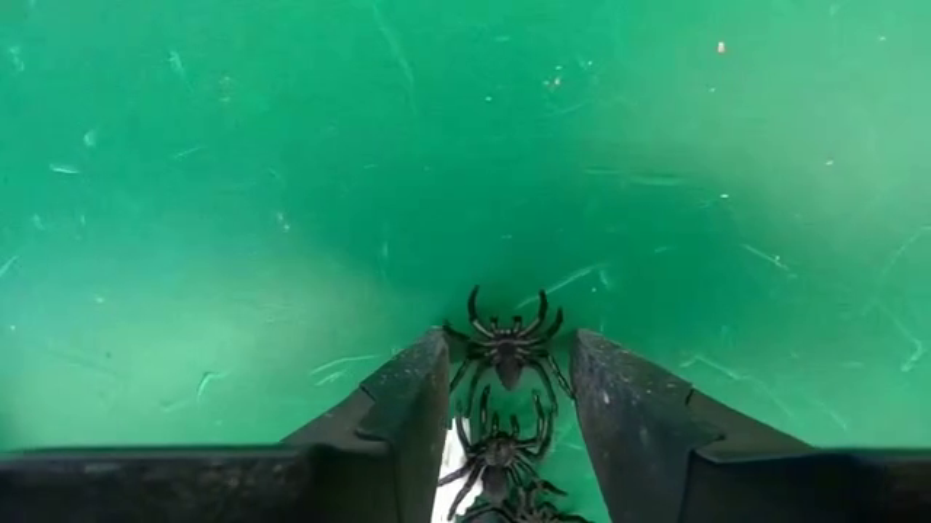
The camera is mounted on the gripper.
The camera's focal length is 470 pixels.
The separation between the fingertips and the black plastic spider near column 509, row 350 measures 0.4cm.
